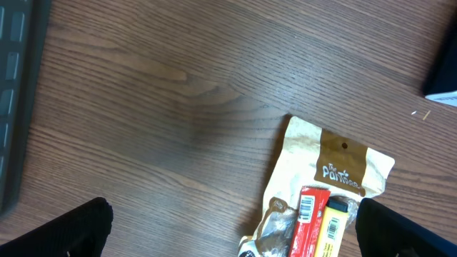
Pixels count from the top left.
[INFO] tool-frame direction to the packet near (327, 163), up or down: Down.
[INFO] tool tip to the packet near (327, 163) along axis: 15.0 cm.
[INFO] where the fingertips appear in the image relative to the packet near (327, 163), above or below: Below.
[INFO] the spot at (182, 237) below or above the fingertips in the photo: Below.
